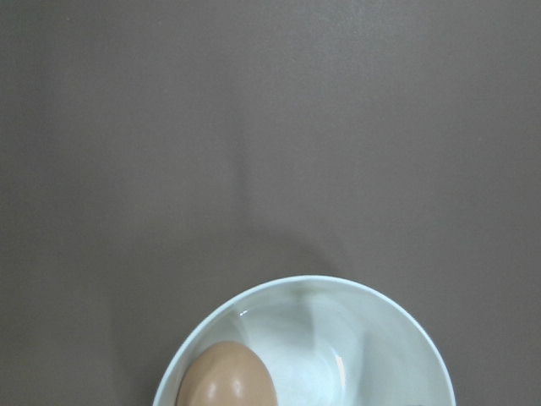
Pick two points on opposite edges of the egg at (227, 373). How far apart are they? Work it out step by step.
Real size ≈ 3.5 cm
Opposite edges: (185, 373), (269, 373)
Size in pixels = 269 - 185 = 84 px
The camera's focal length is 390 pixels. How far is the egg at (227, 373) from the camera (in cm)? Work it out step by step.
Depth = focal length * real size / size in pixels = 390 * 3.5 / 84 = 16.2 cm
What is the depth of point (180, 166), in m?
0.19
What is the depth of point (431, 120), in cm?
21.5
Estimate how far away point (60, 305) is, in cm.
18.0
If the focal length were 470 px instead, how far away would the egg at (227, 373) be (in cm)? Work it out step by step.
Depth = focal length * real size / size in pixels = 470 * 3.5 / 84 = 19.6 cm
